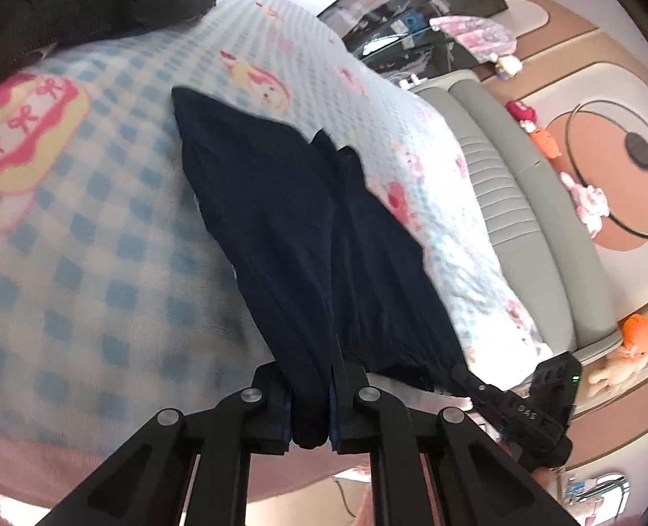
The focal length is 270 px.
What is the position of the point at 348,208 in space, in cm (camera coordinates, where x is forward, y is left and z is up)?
(28.0, -2.6, 5.7)

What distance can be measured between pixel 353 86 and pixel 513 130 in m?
0.820

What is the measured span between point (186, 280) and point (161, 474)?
0.359 ft

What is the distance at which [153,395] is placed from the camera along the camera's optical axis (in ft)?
0.318

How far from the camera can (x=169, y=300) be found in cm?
12.3

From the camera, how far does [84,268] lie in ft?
0.296

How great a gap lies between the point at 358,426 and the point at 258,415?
30 millimetres

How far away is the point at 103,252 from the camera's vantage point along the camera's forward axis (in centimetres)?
10.1

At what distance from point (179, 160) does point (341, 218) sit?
0.515 ft

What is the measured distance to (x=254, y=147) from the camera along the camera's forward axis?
0.201 meters

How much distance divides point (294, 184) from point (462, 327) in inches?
16.01

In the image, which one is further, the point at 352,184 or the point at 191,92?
the point at 352,184

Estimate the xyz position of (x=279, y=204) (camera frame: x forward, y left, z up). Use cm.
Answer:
(18.6, 3.1, 4.1)

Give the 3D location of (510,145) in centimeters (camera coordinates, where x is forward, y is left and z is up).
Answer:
(93.2, -84.6, 53.1)

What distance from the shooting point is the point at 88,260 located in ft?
0.305

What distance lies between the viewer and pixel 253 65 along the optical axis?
319 mm

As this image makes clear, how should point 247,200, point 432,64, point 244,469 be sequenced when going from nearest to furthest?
point 244,469, point 247,200, point 432,64

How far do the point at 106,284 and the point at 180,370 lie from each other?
0.183 ft

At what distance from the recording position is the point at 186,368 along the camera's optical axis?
11.5 cm

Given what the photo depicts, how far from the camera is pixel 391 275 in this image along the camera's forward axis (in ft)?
0.946

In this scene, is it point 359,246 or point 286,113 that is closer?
point 359,246

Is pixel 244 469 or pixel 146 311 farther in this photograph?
pixel 146 311

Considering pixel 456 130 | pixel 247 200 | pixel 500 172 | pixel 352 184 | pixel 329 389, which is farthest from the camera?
pixel 456 130
